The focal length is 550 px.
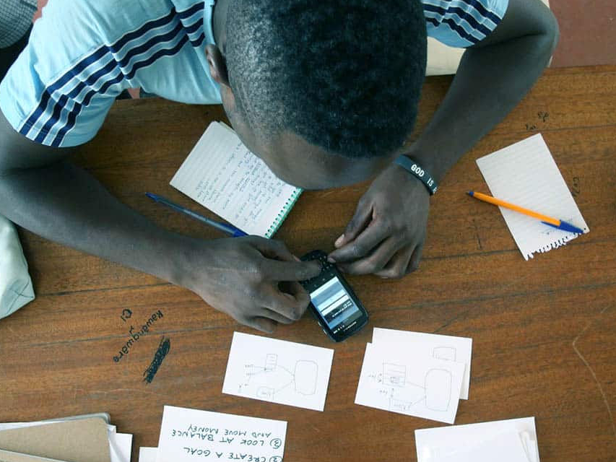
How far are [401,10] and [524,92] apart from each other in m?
0.47

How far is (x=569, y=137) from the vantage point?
91cm

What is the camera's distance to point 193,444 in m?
0.82

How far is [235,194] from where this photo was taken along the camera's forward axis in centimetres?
89

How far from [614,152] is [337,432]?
0.64 m

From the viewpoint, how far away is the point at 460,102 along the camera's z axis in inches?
34.5

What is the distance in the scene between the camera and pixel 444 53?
111cm

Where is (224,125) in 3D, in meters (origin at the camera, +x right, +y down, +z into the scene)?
(-0.14, -0.17, 0.90)

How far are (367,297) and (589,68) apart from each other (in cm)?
55

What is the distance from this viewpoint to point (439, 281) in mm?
869

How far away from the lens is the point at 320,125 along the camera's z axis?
1.72ft

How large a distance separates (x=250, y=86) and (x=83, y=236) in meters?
0.42

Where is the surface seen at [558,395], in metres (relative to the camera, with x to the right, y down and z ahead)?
(0.38, 0.25, 0.84)

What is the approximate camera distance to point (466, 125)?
34.1 inches

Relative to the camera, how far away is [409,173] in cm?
86

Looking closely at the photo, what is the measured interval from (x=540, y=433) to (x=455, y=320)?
0.21 m

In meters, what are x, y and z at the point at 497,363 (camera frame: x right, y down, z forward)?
(0.29, 0.20, 0.85)

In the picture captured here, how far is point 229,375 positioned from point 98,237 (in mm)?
282
